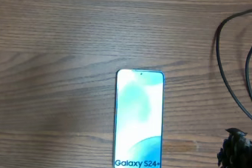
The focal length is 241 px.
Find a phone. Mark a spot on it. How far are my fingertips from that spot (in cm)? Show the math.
Where the fingertips would meet: pixel (89, 149), depth ~ 9.5 cm
Phone: pixel (139, 120), depth ~ 37.2 cm
Ahead = object depth - fingertip depth = 37.2 - 9.5 = 27.7 cm
Right of the fingertips ~ 7.5 cm
Down from the fingertips ~ 5.3 cm
Total distance = sqrt(ahead**2 + right**2 + down**2) = sqrt(27.7**2 + 7.5**2 + 5.3**2) = 29.2 cm
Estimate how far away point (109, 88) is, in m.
0.380
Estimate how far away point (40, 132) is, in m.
0.369
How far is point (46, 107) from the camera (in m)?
0.371
